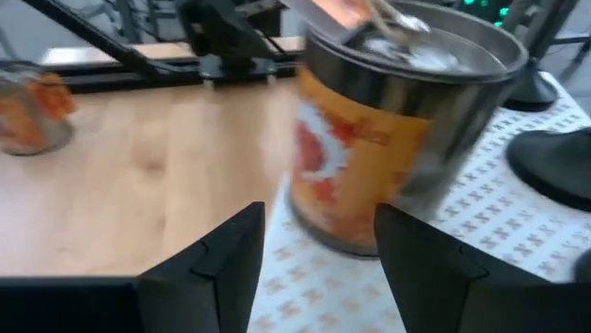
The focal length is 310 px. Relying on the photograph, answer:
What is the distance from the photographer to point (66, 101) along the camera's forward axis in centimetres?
36.5

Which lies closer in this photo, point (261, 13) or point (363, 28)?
point (363, 28)

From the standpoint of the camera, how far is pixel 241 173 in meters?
0.366

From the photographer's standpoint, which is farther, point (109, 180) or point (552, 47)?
point (552, 47)

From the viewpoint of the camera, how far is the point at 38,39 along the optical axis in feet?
8.131

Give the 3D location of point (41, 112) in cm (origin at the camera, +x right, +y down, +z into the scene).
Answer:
(-29.2, -6.2, 34.8)

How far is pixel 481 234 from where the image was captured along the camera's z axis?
0.153 meters

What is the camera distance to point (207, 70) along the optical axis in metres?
0.505

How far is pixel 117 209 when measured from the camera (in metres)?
0.318

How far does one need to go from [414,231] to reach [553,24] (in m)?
3.293

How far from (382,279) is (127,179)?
31.9cm

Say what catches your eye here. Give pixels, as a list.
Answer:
- can [391, 137]

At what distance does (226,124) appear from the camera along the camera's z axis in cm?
43.6

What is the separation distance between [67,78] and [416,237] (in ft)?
1.913

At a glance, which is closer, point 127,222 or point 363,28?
point 363,28

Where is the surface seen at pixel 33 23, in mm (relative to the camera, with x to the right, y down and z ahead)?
(-2358, -1291, 2718)

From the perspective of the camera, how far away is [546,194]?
17.4 centimetres

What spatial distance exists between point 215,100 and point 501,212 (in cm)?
41.9
